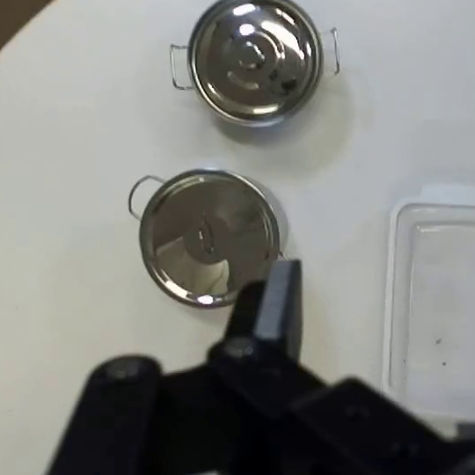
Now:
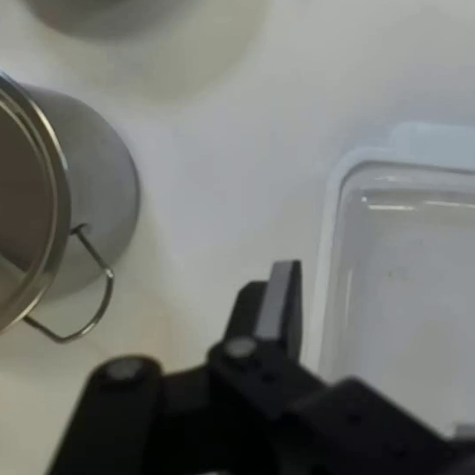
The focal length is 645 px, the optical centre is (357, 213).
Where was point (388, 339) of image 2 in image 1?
[425, 298]
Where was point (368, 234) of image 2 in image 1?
[411, 243]
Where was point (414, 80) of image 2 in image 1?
[431, 161]
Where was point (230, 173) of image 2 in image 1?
[335, 215]
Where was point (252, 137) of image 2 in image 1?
[346, 195]
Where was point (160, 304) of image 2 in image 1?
[300, 287]
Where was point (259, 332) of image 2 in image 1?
on the gripper
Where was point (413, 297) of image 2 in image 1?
[437, 275]
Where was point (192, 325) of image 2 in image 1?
[318, 297]
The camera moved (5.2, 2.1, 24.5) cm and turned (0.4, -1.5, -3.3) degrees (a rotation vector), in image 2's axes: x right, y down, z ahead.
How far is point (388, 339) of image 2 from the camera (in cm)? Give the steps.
In image 1: (425, 298)
Lens distortion: small
Without the rotation = (425, 298) rotated by (-0.4, 1.5, 3.3) degrees = (437, 307)
Parallax in x = 437 - 388 = 49 px
Pixels from centre = 437 - 357 = 80 px
Depth = (focal length * move right - pixels from centre * move ahead) / parallax = (645 * 5.2 - 80 * 24.5) / 49 = (3354 - 1960) / 49 = 1394 / 49 = 28.4 cm
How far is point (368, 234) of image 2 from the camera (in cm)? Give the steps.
In image 1: (411, 243)
Lens distortion: small
Without the rotation = (411, 243) rotated by (-0.4, 1.5, 3.3) degrees = (426, 251)
Parallax in x = 426 - 368 = 58 px
Pixels from centre = 426 - 357 = 69 px
Depth = (focal length * move right - pixels from centre * move ahead) / parallax = (645 * 5.2 - 69 * 24.5) / 58 = (3354 - 1690.5) / 58 = 1663.5 / 58 = 28.7 cm
